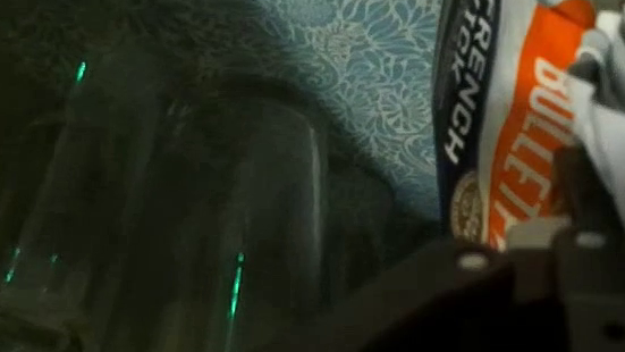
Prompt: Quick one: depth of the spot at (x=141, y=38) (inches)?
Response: 13.7 in

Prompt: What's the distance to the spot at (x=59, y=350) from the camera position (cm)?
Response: 29.7 cm

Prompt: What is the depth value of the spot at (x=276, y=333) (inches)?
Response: 12.6 in

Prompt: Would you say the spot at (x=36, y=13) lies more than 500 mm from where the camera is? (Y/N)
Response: N

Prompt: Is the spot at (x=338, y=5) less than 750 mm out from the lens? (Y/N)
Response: Y

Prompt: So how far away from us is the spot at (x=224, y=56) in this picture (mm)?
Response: 353 mm

